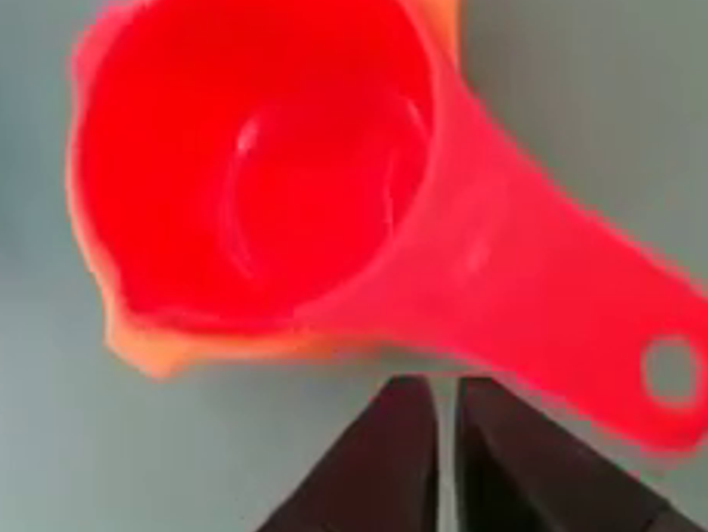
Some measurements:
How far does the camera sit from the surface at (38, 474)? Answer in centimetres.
25.7 cm

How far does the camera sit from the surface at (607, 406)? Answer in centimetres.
16.6 cm

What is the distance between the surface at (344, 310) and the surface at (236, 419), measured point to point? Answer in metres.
0.083 m

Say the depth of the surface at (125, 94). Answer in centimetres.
20.7 cm

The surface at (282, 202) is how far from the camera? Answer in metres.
0.218 m

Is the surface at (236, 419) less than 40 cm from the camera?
yes

